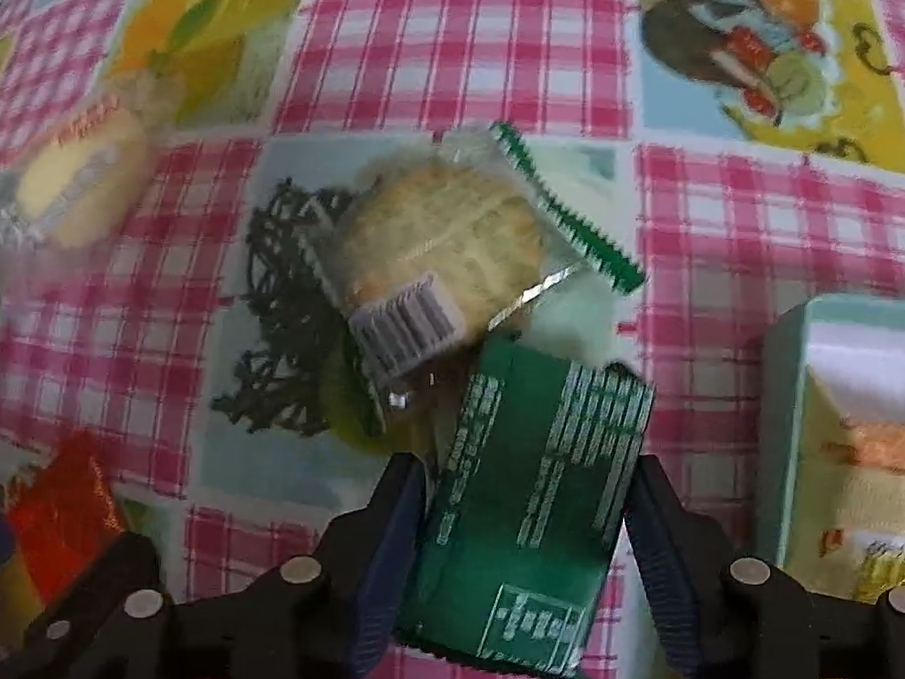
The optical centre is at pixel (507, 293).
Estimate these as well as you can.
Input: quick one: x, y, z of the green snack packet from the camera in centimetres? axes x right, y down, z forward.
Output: (0.2, 3.4, 9.8)
